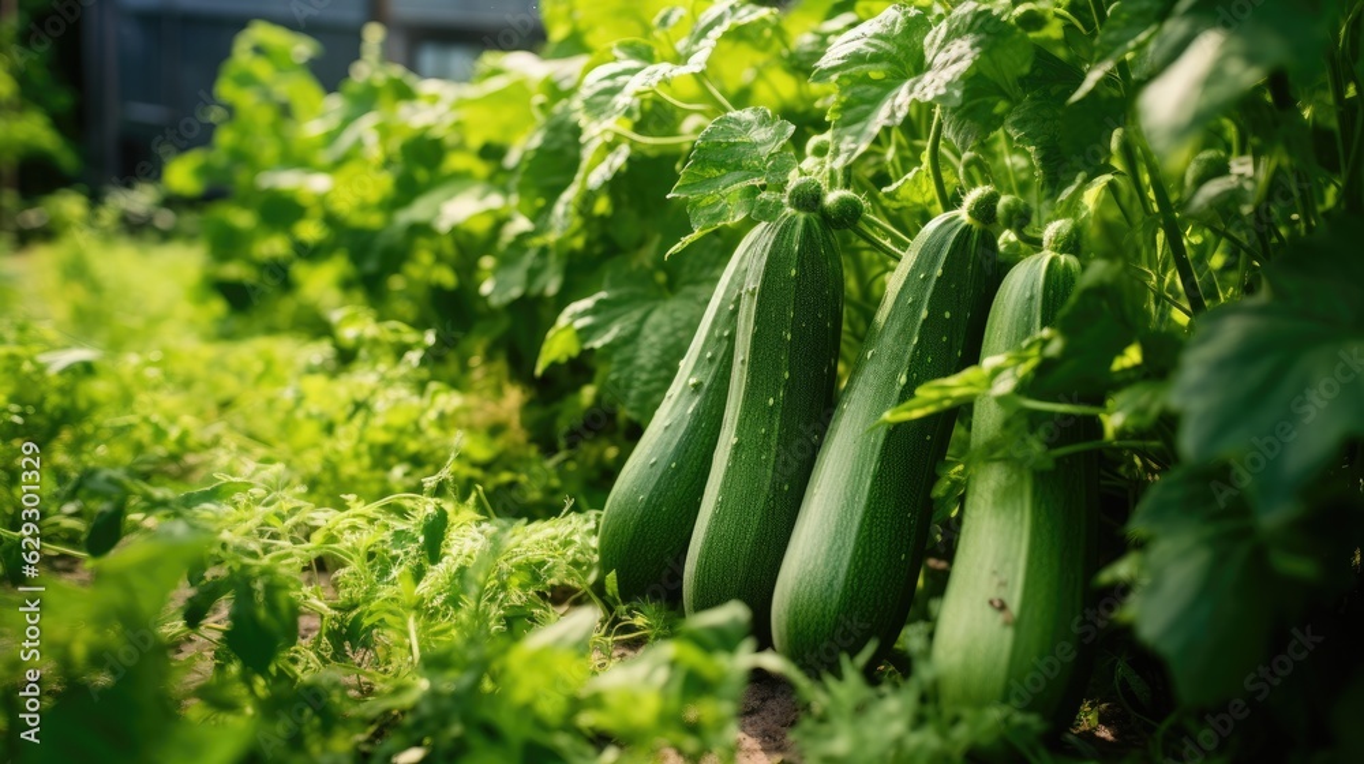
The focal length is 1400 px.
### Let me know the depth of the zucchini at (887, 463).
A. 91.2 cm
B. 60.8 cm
B

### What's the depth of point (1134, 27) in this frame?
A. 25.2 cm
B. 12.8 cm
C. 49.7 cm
C

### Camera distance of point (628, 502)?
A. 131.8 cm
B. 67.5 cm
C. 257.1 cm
B

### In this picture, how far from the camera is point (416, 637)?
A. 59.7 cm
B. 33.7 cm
A

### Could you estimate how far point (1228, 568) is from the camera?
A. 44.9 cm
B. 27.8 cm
A

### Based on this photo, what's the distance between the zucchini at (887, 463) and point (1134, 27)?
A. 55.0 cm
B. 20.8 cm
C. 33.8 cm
B

